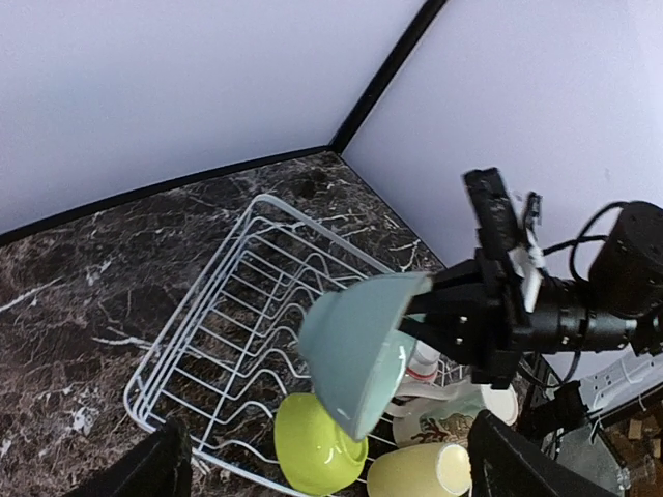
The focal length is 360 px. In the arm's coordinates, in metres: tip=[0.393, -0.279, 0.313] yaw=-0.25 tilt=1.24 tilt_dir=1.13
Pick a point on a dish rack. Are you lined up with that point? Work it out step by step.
Dish rack: at (222, 364)
Where the gripper would land if lowered straight down: (188, 488)
Gap right in the picture ~ 0.016 m
Gap up in the picture ~ 0.150 m
Picture right, in the arm's axes = (cos(yaw), sin(yaw)) = (cos(-0.25), sin(-0.25)) = (0.969, -0.247)
Picture up, in the arm's axes = (-sin(yaw), cos(yaw)) = (0.247, 0.969)
Move = gap right * picture right + gap up * picture up = 0.016 * (0.969, -0.247) + 0.150 * (0.247, 0.969) = (0.053, 0.141) m
New position = tip + move = (0.393, -0.279) + (0.053, 0.141) = (0.446, -0.138) m
Distance to move = sqrt(0.053**2 + 0.141**2) = 0.151 m
Lined up (within 0.02 m)? 0.151 >= 0.02, so no
